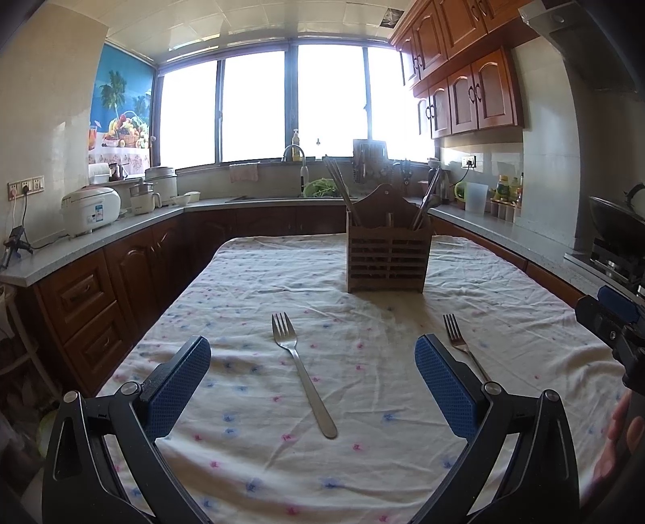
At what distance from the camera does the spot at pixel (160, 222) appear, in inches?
45.1 inches
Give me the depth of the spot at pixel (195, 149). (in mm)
1926 millimeters
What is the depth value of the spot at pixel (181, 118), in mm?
1812 millimeters
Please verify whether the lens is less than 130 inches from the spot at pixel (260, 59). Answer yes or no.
yes
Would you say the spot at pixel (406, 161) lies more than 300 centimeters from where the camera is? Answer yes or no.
no
